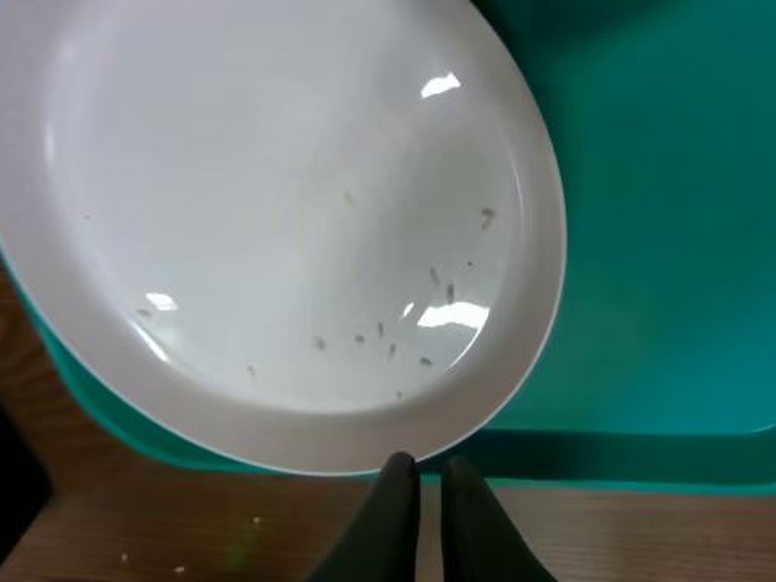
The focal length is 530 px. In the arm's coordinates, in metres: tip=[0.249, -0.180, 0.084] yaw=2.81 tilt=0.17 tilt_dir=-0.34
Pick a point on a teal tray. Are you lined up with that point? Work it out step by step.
Teal tray: at (700, 91)
Spot straight below the gripper: (473, 284)
Gap right in the picture ≈ 0.058 m
Gap up in the picture ≈ 0.060 m
Picture right, in the arm's axes = (cos(yaw), sin(yaw)) = (cos(2.81), sin(2.81)) = (-0.946, 0.326)
Picture up, in the arm's axes = (-sin(yaw), cos(yaw)) = (-0.326, -0.946)
Move = gap right · picture right + gap up · picture up = 0.058 · (-0.946, 0.326) + 0.060 · (-0.326, -0.946) = (-0.074, -0.038) m
Goal = tip + move = (0.249, -0.180) + (-0.074, -0.038) = (0.175, -0.218) m
Length of the move = √((-0.074)² + (-0.038)²) = 0.083 m
Lined up (within 0.02 m)? 0.083 ≥ 0.02, so no
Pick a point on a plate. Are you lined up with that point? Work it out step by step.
Plate: at (265, 175)
Spot straight below the gripper: (473, 284)
Gap right in the picture ≈ -0.068 m
Gap up in the picture ≈ 0.032 m
Picture right, in the arm's axes = (cos(yaw), sin(yaw)) = (cos(2.81), sin(2.81)) = (-0.946, 0.326)
Picture up, in the arm's axes = (-sin(yaw), cos(yaw)) = (-0.326, -0.946)
Move = gap right · picture right + gap up · picture up = -0.068 · (-0.946, 0.326) + 0.032 · (-0.326, -0.946) = (0.054, -0.052) m
Goal = tip + move = (0.249, -0.180) + (0.054, -0.052) = (0.303, -0.232) m
Length of the move = √(0.054² + (-0.052)²) = 0.075 m
Lined up (within 0.02 m)? 0.075 ≥ 0.02, so no
